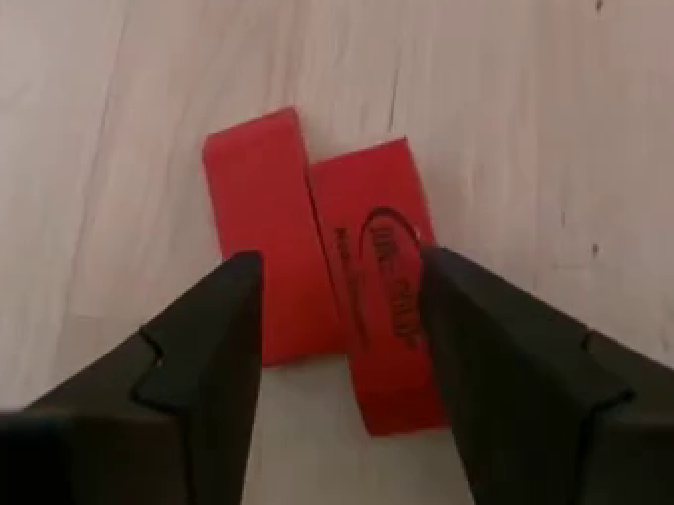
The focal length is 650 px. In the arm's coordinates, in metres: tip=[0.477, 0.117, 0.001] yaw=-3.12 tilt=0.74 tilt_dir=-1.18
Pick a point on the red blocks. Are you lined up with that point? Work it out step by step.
Red blocks: pixel (334, 282)
Where the gripper would land, going straight down: (359, 281)
Gap right in the picture ≈ -0.004 m
Gap up in the picture ≈ 0.000 m
Picture right, in the arm's axes = (cos(yaw), sin(yaw)) = (cos(-3.12), sin(-3.12)) = (-1.000, -0.022)
Picture up, in the arm's axes = (-sin(yaw), cos(yaw)) = (0.022, -1.000)
Move = gap right · picture right + gap up · picture up = -0.004 · (-1.000, -0.022) + 0.000 · (0.022, -1.000) = (0.004, 0.000) m
Goal = tip + move = (0.477, 0.117) + (0.004, 0.000) = (0.481, 0.117) m
Length of the move = √(0.004² + 0.000²) = 0.004 m
Lined up (within 0.02 m)? 0.004 < 0.02, so yes
